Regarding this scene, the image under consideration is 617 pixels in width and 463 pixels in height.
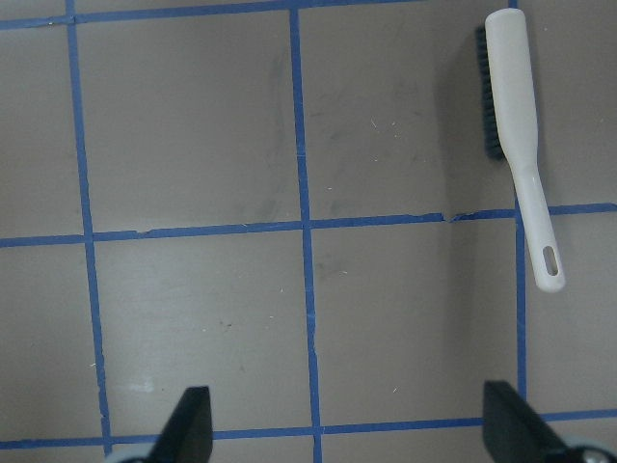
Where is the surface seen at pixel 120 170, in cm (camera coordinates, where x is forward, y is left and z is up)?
(49.3, 20.8, 6.9)

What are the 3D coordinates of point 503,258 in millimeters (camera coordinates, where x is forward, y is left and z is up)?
(499, -217, -29)

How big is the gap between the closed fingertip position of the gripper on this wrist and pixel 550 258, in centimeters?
34.1

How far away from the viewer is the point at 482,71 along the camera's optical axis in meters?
0.481

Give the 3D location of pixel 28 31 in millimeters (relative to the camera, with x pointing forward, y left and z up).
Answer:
(481, 304, 218)

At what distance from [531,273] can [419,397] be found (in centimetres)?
18.9

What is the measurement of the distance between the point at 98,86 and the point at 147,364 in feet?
1.030

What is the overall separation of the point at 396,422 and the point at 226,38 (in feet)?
1.544

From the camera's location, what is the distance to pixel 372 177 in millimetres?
493

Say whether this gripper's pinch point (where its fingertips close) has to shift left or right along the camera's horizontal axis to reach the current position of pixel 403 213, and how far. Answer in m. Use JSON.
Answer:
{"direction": "right", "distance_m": 0.092}

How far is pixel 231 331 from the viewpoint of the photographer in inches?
20.02

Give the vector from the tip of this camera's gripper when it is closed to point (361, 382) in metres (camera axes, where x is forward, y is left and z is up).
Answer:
(0.352, -0.047, -0.113)

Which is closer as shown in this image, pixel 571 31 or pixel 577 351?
pixel 571 31

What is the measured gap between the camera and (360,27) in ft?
1.570

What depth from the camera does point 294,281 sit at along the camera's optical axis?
0.503m

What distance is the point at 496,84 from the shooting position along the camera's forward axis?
0.435 m

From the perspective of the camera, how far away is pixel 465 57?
0.480m

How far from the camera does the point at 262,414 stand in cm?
51.7

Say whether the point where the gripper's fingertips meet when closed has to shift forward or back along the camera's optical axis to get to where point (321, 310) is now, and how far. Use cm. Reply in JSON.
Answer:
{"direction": "forward", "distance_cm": 34.5}

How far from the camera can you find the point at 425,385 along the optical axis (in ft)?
1.681

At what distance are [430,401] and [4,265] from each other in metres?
0.509

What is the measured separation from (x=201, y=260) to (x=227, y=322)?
0.076 metres

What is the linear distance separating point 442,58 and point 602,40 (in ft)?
0.565
